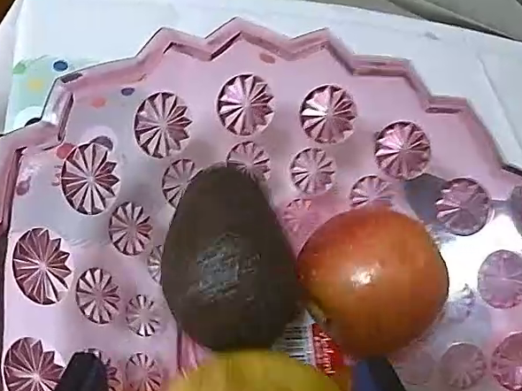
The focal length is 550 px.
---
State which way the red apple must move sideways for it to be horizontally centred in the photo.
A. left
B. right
A. left

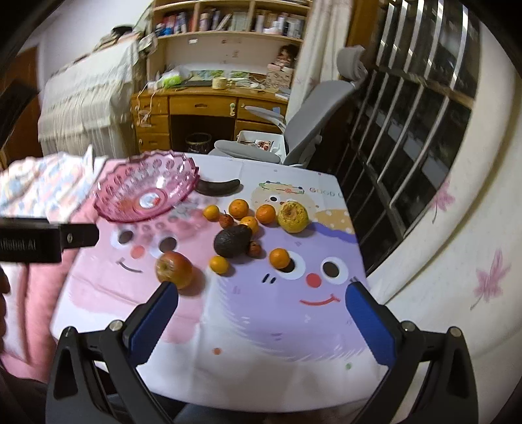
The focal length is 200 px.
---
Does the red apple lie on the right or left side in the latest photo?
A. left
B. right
A. left

